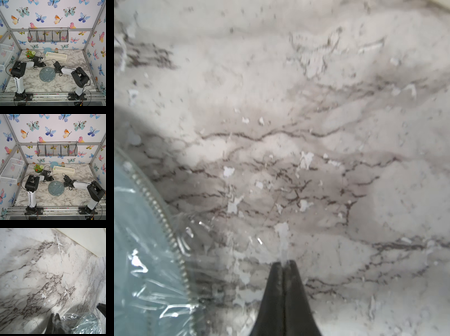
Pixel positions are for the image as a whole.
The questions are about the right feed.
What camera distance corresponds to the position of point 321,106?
11.8cm

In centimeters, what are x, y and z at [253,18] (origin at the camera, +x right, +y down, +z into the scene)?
(-1.9, -9.0, 12.1)

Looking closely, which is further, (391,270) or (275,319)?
(391,270)

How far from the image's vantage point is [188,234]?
0.365 feet

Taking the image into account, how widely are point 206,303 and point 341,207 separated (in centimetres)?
9.5

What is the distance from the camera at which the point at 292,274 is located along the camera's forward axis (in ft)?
0.276

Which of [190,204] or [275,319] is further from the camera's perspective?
[190,204]

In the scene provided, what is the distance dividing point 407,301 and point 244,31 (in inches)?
7.24

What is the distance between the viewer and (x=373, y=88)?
0.120 m

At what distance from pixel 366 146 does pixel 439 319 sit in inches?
4.07

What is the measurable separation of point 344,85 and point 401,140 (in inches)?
1.87

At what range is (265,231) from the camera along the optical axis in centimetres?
11.3

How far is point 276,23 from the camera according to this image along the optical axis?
0.121 m

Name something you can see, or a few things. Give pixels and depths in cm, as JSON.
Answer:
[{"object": "wrap", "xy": [212, 233], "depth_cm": 11.2}]

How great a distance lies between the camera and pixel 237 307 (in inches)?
4.31

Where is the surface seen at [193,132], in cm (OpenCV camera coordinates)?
(-5.5, -2.1, 11.5)

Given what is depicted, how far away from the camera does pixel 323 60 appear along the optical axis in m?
0.120
